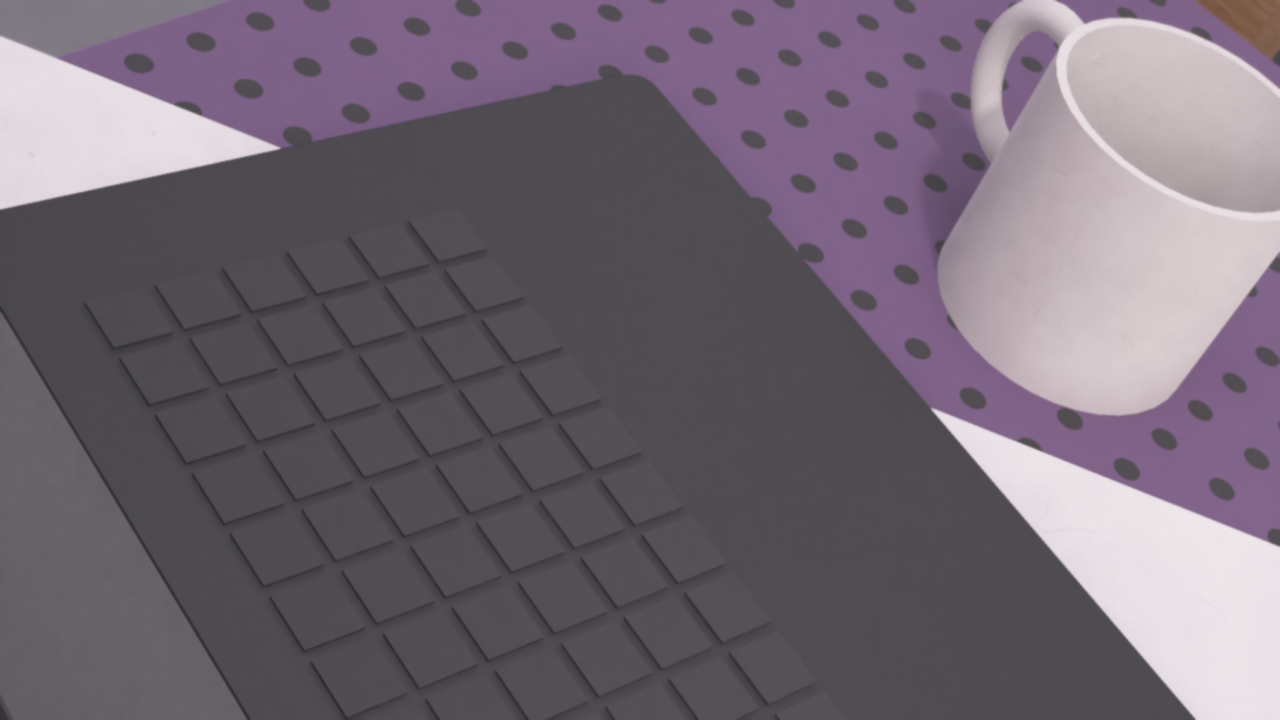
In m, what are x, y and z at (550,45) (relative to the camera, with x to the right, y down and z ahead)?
(-0.028, -0.100, 0.663)

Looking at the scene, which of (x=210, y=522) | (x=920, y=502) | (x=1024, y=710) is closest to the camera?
(x=210, y=522)

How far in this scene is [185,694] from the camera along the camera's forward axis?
0.381 m

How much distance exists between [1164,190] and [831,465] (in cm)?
11.8

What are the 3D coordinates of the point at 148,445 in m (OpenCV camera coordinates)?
(-0.115, 0.020, 0.492)

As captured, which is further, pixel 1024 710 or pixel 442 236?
pixel 442 236

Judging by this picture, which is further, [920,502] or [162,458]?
[920,502]

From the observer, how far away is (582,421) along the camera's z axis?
539 millimetres

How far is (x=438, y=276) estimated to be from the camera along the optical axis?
55.8 centimetres

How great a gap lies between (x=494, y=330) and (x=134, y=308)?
0.306 feet

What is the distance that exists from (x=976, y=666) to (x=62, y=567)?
0.260m

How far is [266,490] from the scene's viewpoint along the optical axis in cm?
49.2

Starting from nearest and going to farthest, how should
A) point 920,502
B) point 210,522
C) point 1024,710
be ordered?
point 210,522 < point 1024,710 < point 920,502

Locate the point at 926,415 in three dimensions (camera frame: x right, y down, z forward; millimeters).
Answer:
(80, 15, 584)

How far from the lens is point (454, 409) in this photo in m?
0.528

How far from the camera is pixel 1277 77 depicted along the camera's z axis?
0.791 m

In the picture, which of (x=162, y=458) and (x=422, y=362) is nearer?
(x=162, y=458)

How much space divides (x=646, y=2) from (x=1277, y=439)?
0.246 m

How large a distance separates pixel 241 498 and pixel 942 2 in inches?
14.53

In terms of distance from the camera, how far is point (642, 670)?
19.36 inches

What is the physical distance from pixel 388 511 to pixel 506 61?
0.200 m

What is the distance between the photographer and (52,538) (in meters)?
0.353

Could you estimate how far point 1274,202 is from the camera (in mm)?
621
